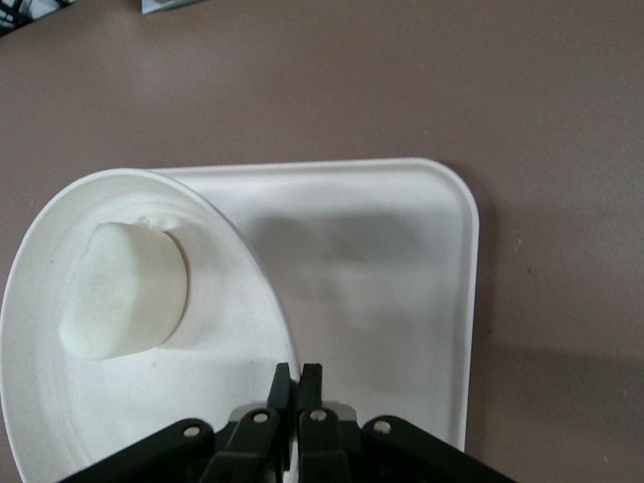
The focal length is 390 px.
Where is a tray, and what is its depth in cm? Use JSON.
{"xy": [382, 262], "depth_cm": 22.1}
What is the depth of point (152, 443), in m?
0.10
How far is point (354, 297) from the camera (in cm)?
23.0
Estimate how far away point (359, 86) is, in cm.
22.6
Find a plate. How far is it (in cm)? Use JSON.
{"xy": [202, 352], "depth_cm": 20.0}
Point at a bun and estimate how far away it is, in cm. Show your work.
Position in the image: (126, 292)
Opposite edges: (113, 357), (143, 224)
Apparent size = √((143 − 113)² + (357 − 224)²) = 136 px
Actual size ≈ 6.1 cm
Depth = focal length × actual size / apparent size = 390 × 6.1 / 136 = 17.5 cm
